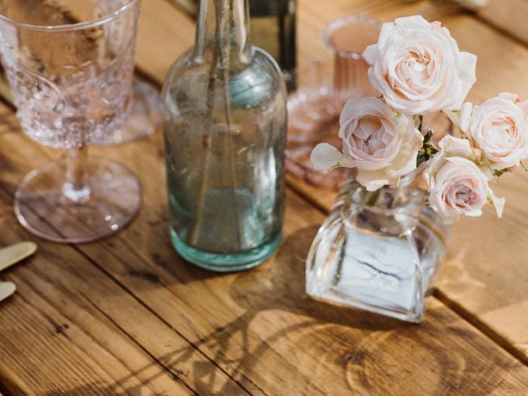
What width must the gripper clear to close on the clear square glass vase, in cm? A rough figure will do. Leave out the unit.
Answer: 8
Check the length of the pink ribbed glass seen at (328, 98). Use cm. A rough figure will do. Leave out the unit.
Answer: 10
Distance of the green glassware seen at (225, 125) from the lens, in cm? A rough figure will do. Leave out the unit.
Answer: 72
